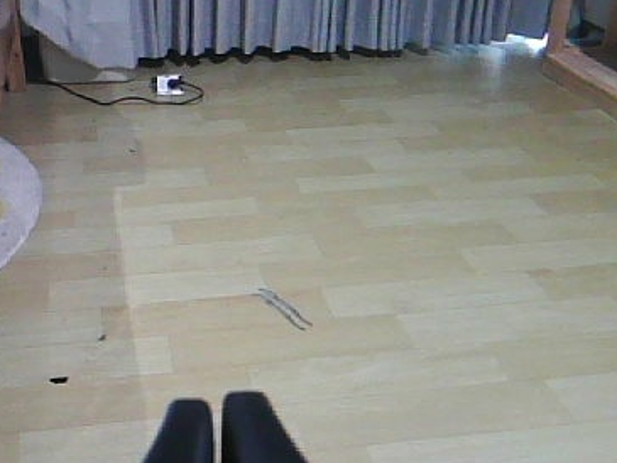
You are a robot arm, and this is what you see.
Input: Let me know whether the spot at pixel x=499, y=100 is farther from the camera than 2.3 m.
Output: Yes.
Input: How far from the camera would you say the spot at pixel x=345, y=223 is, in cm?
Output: 216.4 cm.
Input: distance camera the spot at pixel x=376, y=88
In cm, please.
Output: 310.5 cm.
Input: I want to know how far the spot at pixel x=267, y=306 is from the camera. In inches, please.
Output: 71.1 in.
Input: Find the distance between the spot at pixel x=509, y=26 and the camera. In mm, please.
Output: 3542 mm.
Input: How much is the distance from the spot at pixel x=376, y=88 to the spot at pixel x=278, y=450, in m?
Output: 3.056 m.
